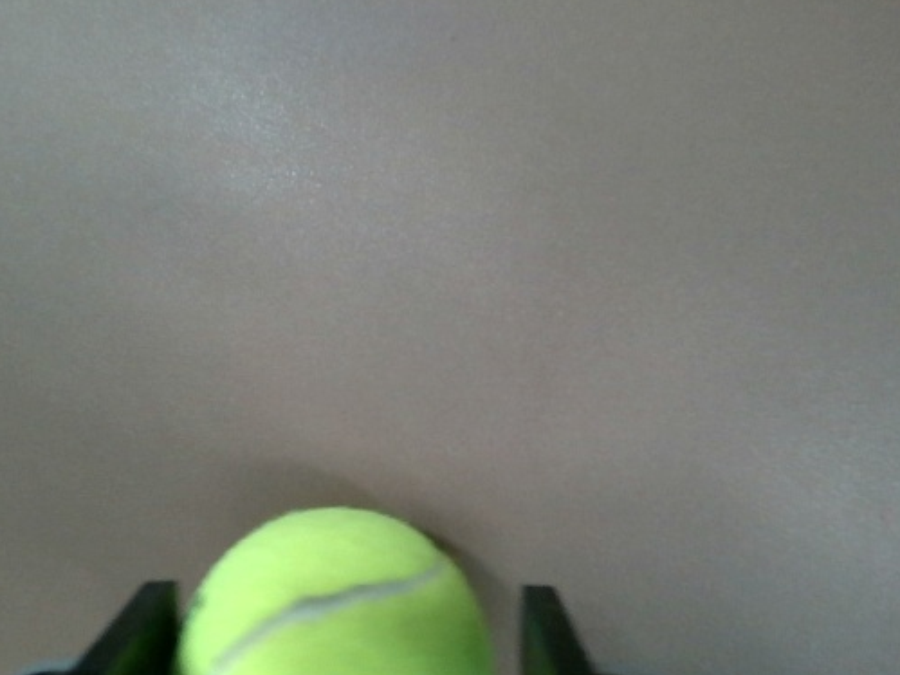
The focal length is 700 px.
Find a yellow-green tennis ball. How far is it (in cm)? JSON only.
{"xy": [334, 665], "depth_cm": 12.7}
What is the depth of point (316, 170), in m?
0.183
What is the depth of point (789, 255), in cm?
17.3
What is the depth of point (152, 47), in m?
0.187
